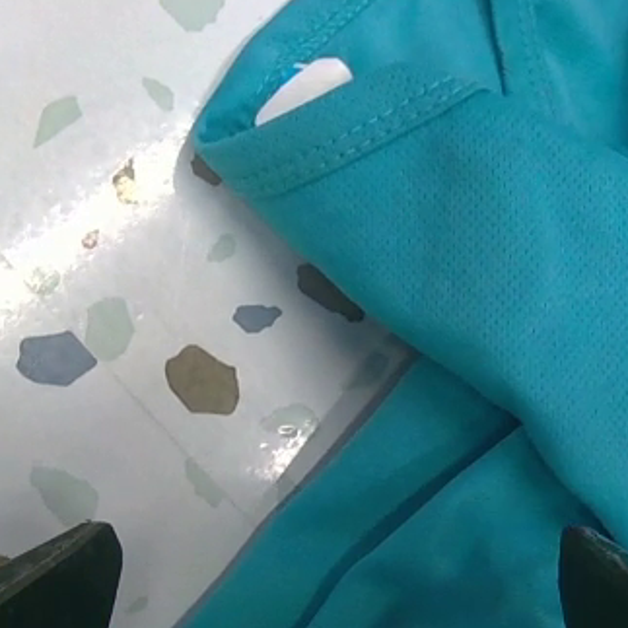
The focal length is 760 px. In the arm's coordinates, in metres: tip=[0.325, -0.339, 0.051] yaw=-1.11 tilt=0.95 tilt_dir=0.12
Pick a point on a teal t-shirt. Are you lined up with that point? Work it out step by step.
Teal t-shirt: pixel (599, 333)
Going straight down, the gripper lands at: (274, 522)
Offset right in the picture ~ 0.056 m
Offset up in the picture ~ 0.044 m
Picture right, in the arm's axes = (cos(yaw), sin(yaw)) = (cos(-1.11), sin(-1.11)) = (0.445, -0.896)
Picture up, in the arm's axes = (-sin(yaw), cos(yaw)) = (0.896, 0.445)
Move = offset right * picture right + offset up * picture up = 0.056 * (0.445, -0.896) + 0.044 * (0.896, 0.445) = (0.064, -0.031) m
Goal = tip + move = (0.325, -0.339) + (0.064, -0.031) = (0.389, -0.370) m
Distance to move = sqrt(0.064**2 + (-0.031)**2) = 0.071 m
Lined up (within 0.02 m)? 0.071 >= 0.02, so no
